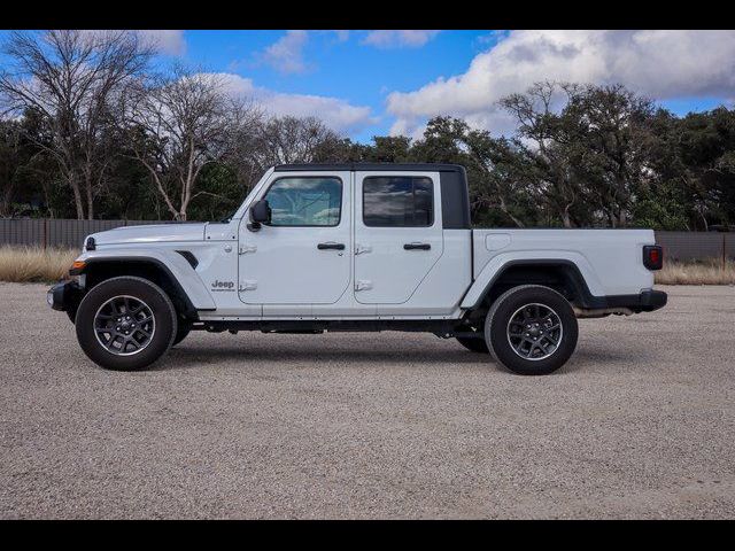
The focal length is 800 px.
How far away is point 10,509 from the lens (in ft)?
12.9

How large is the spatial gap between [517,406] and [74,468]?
10.9 ft

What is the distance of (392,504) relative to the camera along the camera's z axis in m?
4.07

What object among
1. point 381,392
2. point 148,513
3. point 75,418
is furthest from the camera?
point 381,392

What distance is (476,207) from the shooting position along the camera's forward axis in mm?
36438

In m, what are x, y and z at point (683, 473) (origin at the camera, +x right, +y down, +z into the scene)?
(1.83, 1.15, 4.62)

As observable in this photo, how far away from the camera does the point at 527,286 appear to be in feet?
25.2

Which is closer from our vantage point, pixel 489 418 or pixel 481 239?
pixel 489 418

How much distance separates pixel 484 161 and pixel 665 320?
89.6 ft

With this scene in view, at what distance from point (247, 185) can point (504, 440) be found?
36.5 m

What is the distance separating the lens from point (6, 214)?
40.9 meters

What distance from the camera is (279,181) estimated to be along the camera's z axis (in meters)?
7.85

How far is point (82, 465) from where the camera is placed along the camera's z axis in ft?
15.2

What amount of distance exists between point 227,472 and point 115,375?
3171 mm

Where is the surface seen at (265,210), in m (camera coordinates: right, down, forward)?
(-0.96, -0.61, 7.55)

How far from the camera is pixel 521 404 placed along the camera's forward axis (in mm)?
6340

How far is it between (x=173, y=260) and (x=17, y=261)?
1302 cm

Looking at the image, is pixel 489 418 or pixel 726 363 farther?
pixel 726 363

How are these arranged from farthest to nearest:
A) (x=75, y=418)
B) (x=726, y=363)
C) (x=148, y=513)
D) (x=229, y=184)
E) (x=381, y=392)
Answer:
(x=229, y=184) > (x=726, y=363) > (x=381, y=392) > (x=75, y=418) > (x=148, y=513)

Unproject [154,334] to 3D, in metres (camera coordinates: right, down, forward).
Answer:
(-2.00, 0.55, 7.49)

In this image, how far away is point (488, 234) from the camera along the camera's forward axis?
776cm

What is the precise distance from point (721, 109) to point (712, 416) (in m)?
35.8

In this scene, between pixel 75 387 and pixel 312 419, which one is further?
pixel 75 387
